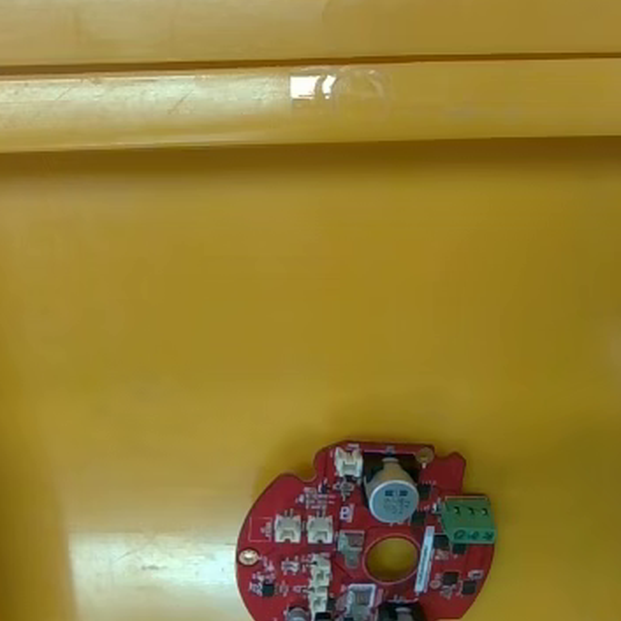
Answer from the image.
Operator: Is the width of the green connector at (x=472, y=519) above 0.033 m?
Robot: No
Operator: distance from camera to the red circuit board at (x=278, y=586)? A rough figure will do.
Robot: 0.24 m.
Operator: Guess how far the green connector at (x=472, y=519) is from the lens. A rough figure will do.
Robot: Its depth is about 0.23 m.
